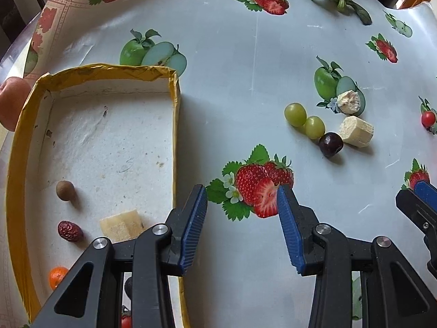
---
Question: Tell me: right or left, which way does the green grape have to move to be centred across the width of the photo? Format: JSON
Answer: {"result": "left"}

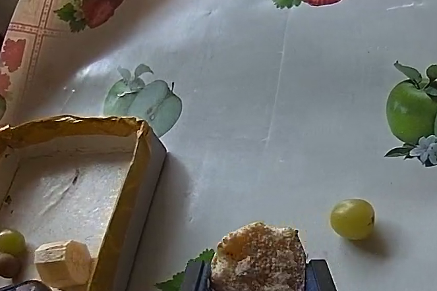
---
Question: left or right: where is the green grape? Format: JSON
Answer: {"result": "right"}

